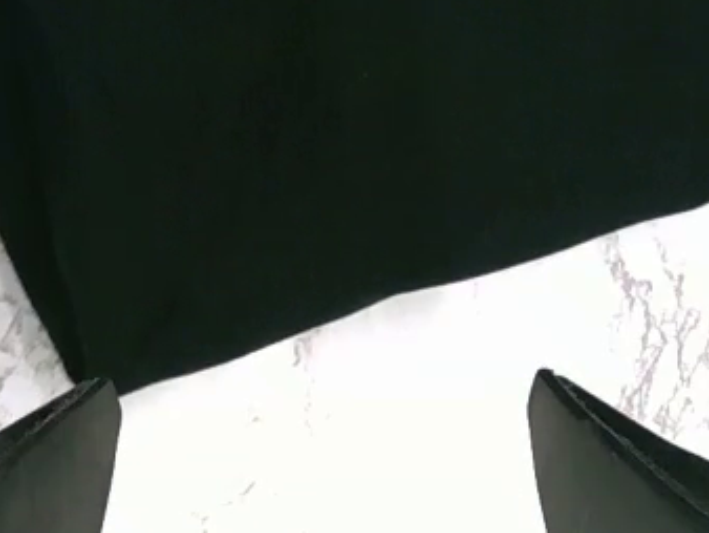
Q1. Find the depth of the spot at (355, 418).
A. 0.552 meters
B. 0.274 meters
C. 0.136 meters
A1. B. 0.274 meters

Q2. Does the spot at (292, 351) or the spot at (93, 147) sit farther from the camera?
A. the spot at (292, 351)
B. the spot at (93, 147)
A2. A. the spot at (292, 351)

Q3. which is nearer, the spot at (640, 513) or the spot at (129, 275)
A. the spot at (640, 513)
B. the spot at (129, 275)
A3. A. the spot at (640, 513)

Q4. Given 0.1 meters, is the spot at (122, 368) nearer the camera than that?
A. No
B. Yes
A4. A. No

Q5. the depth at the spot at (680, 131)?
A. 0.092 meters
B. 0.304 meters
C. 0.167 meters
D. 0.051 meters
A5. B. 0.304 meters

